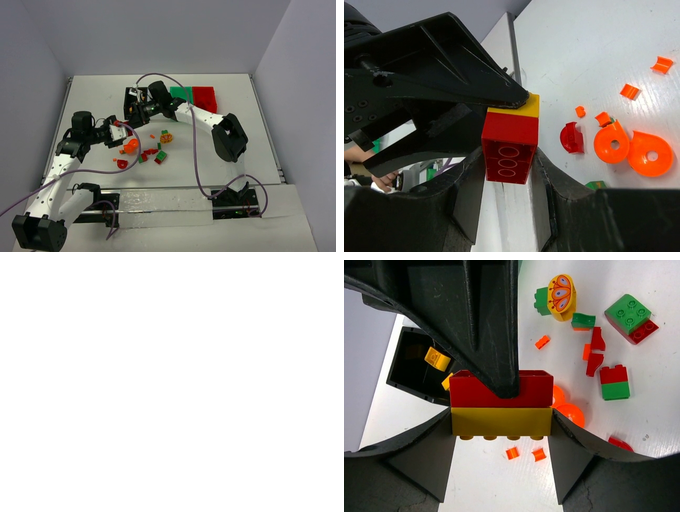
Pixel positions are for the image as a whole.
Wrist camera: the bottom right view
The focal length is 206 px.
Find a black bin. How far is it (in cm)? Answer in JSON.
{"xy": [409, 368], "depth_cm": 43.0}
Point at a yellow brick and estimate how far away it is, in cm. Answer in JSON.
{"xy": [500, 420], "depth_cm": 12.9}
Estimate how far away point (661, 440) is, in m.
0.25
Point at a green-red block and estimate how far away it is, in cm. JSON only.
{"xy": [631, 318], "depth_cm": 25.2}
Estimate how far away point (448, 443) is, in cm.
12.0
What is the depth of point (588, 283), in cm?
32.5
